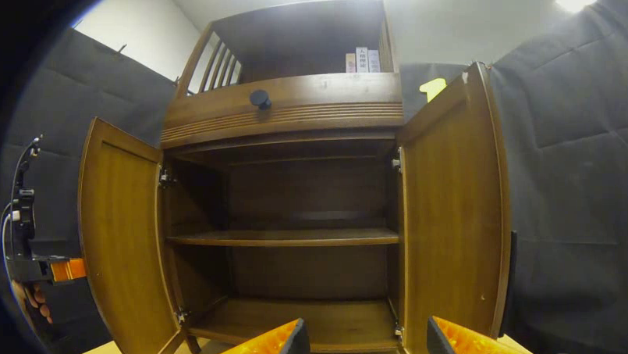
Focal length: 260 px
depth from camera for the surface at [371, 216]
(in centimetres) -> 70.6 centimetres.
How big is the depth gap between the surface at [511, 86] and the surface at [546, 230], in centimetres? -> 26.5 centimetres.
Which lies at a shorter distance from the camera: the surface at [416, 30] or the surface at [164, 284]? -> The surface at [164, 284].
